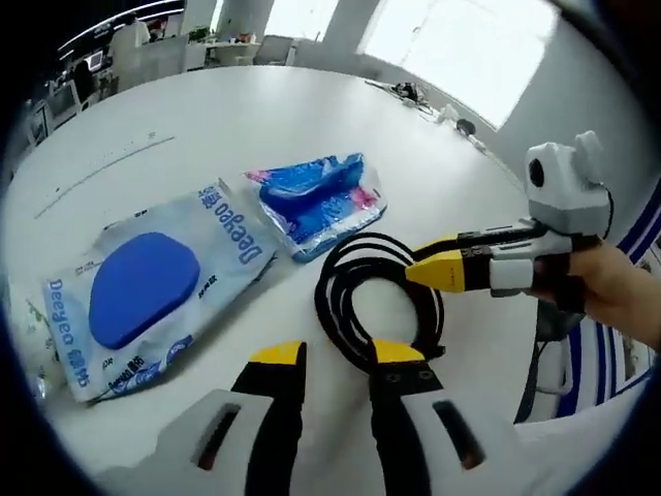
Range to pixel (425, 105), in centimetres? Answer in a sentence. From the viewpoint of this photo, pixel (425, 105) is 103.8 cm away.
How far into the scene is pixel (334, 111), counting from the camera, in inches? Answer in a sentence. The estimated depth of pixel (334, 111) from the camera is 16.5 in.
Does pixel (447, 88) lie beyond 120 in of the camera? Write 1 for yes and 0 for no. 0
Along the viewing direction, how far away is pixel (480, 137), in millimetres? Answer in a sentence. Pixel (480, 137) has a depth from the camera of 1466 mm.
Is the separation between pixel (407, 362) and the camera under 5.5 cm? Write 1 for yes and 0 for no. 0
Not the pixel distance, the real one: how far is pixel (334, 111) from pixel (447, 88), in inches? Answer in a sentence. distance from pixel (334, 111) to pixel (447, 88) is roughly 73.4 in
